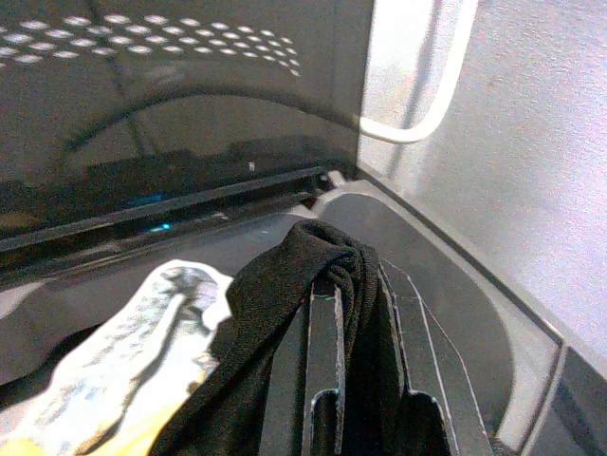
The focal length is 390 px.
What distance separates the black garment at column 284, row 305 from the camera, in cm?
Close to 8.7 centimeters.

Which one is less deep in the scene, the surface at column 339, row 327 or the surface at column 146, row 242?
It's the surface at column 339, row 327.

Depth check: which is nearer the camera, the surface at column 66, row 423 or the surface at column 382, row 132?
The surface at column 66, row 423 is in front.

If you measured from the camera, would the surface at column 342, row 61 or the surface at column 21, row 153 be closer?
I'd say the surface at column 21, row 153.

